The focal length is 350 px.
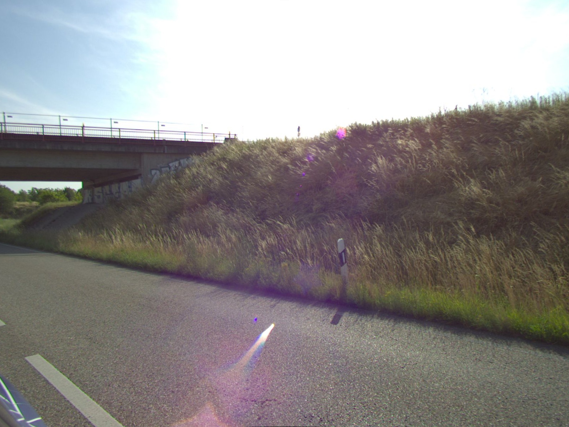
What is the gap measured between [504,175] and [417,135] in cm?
445

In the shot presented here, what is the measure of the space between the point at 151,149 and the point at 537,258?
26.4 metres

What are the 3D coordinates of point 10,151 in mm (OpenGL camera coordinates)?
(-19938, 4406, -25973)

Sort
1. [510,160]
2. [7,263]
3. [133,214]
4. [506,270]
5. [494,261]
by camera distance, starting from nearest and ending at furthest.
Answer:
[506,270] < [494,261] < [510,160] < [7,263] < [133,214]

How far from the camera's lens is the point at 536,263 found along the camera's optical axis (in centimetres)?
685

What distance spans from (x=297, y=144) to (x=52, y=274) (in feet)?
41.1

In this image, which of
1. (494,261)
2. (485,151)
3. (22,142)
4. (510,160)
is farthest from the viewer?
(22,142)

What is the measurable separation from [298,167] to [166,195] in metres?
9.65

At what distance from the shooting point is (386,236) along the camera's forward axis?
9.74 metres

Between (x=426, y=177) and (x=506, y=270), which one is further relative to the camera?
(x=426, y=177)

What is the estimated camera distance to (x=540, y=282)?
19.8 ft

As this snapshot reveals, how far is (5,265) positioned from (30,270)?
1.61 m

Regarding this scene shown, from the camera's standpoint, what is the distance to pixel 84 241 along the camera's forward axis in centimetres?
1515

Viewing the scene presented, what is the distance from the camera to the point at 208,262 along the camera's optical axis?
356 inches

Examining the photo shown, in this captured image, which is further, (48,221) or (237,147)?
(48,221)

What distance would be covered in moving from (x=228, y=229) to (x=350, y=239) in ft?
17.9

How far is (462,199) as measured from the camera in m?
9.25

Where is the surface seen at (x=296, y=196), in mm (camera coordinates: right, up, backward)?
(506, 662, -14425)

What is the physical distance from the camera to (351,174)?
46.4 feet

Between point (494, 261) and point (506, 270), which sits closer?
point (506, 270)

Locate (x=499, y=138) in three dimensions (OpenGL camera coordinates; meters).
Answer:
(6.97, 2.38, -11.46)

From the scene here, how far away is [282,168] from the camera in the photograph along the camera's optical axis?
1726 cm

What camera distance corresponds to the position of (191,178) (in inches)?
852
